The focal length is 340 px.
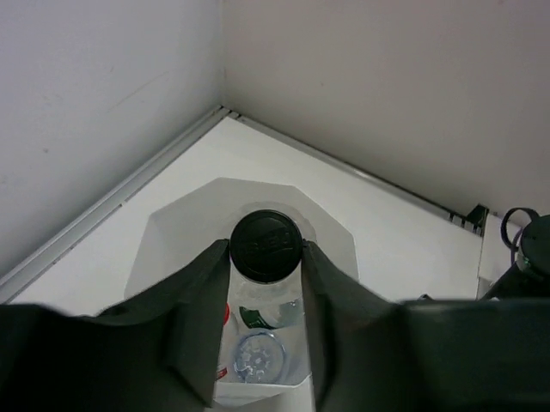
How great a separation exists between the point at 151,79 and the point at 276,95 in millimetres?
326

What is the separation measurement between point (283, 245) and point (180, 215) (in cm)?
25.0

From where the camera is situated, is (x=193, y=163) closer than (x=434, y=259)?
No

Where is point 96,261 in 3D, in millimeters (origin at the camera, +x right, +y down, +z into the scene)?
(-322, 98, 593)

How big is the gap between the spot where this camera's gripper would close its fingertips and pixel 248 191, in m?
0.239

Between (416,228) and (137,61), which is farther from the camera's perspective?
(416,228)

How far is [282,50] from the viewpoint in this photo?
2.606ft

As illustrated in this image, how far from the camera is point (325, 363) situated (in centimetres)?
7.4

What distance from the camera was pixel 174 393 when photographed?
7.4 centimetres

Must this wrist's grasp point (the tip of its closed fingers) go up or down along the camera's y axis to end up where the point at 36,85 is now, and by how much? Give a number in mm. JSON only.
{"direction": "up", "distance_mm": 196}

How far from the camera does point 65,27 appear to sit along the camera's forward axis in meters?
0.489

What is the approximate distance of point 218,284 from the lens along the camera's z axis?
0.121m

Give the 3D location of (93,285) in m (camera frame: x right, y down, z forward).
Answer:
(-0.313, 0.134, 0.565)

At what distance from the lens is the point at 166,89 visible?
744mm

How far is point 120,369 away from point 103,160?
0.707 metres

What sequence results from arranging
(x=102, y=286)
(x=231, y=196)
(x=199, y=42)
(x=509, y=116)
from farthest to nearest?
(x=199, y=42)
(x=509, y=116)
(x=102, y=286)
(x=231, y=196)

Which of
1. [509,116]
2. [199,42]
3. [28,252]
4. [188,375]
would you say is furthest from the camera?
[199,42]

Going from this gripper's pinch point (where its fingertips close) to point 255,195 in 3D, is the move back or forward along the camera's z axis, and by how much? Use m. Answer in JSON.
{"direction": "forward", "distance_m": 0.238}

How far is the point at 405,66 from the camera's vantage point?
2.278ft

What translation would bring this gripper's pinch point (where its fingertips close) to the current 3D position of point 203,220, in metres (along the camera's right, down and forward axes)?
(-0.078, -0.003, 0.234)

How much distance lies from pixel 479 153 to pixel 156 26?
2.379 ft

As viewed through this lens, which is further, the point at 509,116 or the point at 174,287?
the point at 509,116

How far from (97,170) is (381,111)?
63.2cm

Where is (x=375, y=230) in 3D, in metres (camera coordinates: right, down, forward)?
(0.211, 0.052, 0.732)

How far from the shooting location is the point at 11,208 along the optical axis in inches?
21.28

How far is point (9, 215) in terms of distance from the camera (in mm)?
543

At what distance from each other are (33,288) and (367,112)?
0.757 metres
